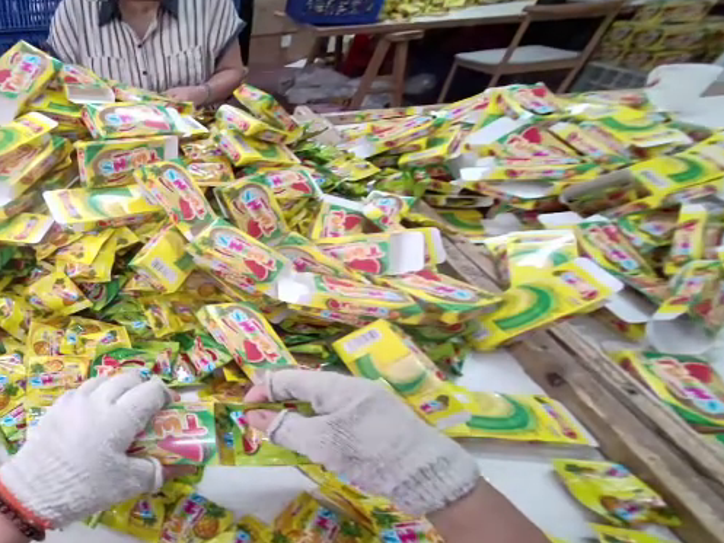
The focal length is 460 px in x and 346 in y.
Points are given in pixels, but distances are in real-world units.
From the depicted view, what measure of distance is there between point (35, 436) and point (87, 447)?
0.153 feet

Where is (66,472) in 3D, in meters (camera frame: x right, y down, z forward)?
(-0.156, 0.160, 0.222)

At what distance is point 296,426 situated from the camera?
0.942 feet

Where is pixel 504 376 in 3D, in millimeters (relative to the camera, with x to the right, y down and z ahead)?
(118, 132, 544)

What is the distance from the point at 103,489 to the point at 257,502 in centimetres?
14.3

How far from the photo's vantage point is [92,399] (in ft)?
0.867

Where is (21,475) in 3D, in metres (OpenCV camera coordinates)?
(-0.183, 0.165, 0.212)

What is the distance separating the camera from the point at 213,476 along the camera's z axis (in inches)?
13.90

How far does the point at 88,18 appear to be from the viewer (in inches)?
37.27

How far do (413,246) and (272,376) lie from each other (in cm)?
30.7

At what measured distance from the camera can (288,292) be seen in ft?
1.562

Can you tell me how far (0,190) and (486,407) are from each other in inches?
19.96

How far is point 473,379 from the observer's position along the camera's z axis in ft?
1.718

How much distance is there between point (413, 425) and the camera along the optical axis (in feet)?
0.970

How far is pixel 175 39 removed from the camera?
103.9 cm

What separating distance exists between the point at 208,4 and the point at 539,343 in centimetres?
110.6

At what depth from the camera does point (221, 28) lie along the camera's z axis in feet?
3.584
